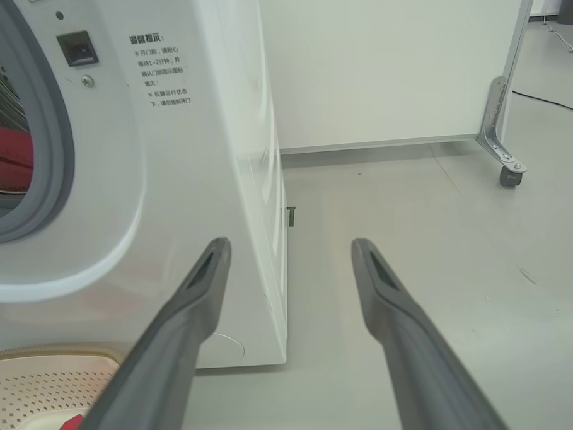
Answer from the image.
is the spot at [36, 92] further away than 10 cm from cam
Yes.
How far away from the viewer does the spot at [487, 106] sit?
80.4 cm, roughly.
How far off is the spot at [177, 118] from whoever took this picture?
The spot at [177, 118] sits about 20.9 cm away.
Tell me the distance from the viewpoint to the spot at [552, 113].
109.2 cm, roughly.
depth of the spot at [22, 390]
Close to 39.7 cm.
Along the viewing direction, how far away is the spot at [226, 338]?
I'd estimate 38.8 cm.
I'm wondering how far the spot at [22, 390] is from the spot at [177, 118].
That's roughly 46.1 cm.
